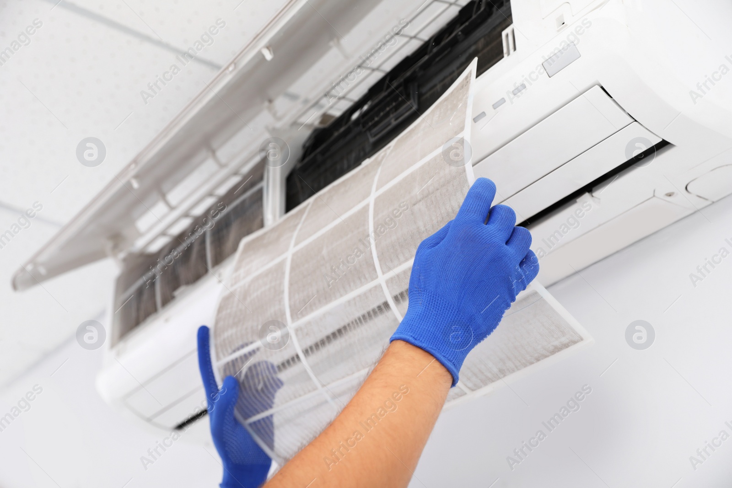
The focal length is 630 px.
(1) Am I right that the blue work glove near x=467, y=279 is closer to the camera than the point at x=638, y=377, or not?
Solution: yep
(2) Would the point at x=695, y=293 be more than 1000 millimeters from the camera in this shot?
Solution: nope
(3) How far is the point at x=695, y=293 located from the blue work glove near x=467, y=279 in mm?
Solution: approximately 291 millimeters
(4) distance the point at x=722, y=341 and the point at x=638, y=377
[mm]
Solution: approximately 91 millimeters
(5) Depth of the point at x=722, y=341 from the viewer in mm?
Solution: approximately 650 millimeters
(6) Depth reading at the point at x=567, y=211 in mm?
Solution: approximately 663 millimeters
